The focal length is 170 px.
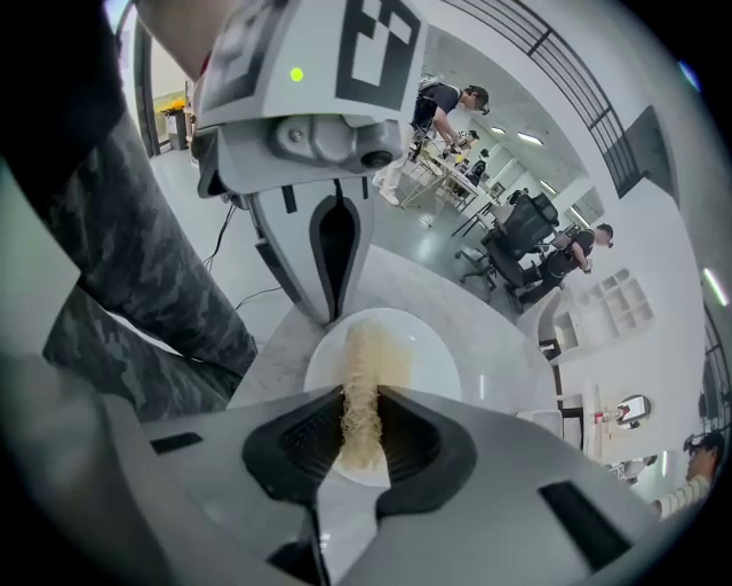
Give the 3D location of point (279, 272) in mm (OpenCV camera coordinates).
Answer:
(-53, -16, 100)

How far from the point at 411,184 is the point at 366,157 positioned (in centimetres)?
283.8

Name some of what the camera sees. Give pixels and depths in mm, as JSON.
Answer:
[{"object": "plate", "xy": [430, 349], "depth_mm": 171}]

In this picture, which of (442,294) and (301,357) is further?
(442,294)

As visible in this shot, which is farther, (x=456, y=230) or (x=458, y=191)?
(x=458, y=191)

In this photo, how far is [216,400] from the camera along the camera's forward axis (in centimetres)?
27.8

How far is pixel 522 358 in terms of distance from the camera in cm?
25.0

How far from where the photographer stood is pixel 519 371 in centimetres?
23.1

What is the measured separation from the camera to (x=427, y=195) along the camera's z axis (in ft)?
7.725

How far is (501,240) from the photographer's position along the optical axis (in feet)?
4.593

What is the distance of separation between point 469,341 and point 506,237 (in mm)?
1830

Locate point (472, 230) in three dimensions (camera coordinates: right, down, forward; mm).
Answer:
(1779, -1118, 2482)

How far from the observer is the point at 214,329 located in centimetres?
27.1

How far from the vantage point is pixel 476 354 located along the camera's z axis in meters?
0.203

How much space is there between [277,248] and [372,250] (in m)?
0.147

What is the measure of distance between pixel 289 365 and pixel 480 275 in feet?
6.650

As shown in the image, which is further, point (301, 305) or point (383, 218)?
point (383, 218)

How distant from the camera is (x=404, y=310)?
187 mm
